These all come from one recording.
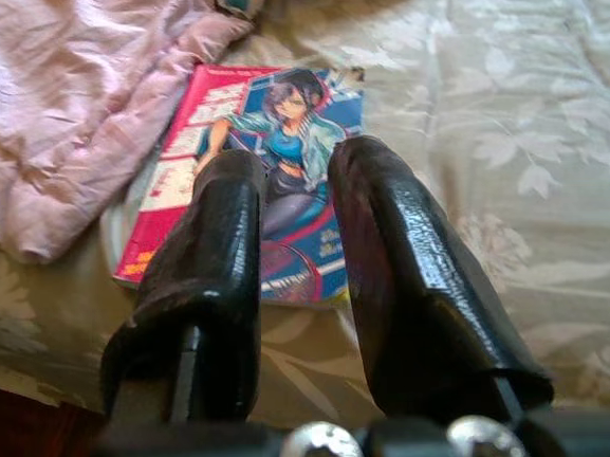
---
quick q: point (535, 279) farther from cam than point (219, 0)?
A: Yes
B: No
B
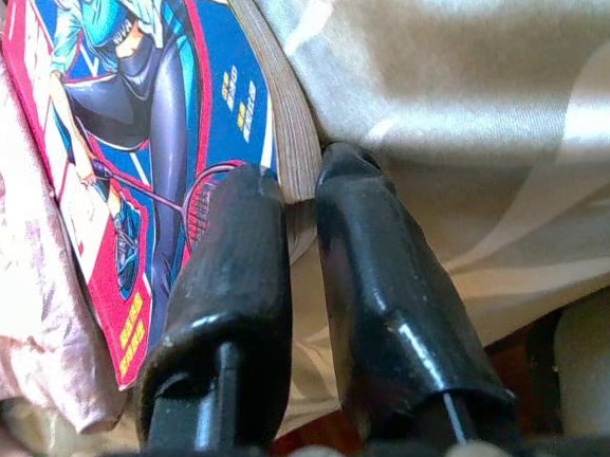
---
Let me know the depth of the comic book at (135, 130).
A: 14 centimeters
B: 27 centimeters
A
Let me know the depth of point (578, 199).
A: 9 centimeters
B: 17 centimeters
A
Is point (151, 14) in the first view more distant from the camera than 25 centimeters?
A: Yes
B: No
A
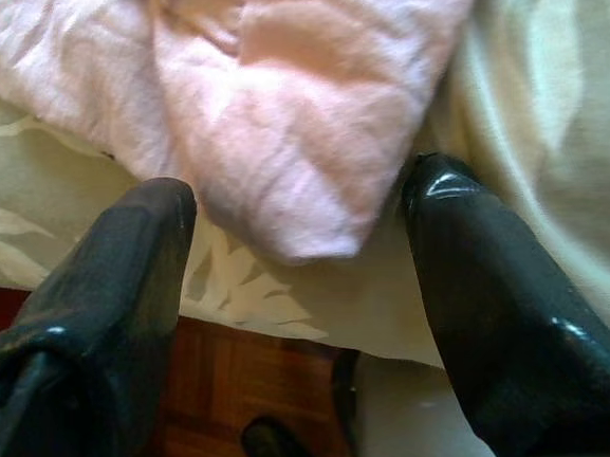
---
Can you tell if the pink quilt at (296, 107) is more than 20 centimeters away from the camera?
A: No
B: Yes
A
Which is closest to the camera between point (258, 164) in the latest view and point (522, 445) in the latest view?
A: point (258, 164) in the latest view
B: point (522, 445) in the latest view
B
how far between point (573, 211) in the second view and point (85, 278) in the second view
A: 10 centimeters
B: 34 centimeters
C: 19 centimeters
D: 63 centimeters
C
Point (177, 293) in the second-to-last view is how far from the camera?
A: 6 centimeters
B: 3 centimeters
A
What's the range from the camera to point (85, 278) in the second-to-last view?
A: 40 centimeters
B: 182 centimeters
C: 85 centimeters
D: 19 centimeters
D
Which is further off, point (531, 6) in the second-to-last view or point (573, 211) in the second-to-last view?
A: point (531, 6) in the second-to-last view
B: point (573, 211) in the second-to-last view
B
